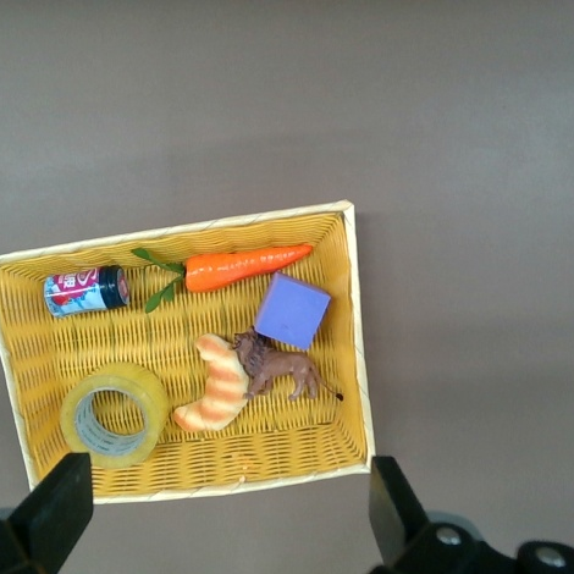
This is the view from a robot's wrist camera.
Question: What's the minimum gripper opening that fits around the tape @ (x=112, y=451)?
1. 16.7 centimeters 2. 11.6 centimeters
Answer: 2

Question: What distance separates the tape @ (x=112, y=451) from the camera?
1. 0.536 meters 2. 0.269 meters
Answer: 1

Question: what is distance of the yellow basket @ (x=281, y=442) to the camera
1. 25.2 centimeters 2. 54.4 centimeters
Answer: 2

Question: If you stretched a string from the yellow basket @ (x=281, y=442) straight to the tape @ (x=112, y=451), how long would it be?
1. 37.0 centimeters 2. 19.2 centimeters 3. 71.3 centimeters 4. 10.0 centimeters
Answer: 2

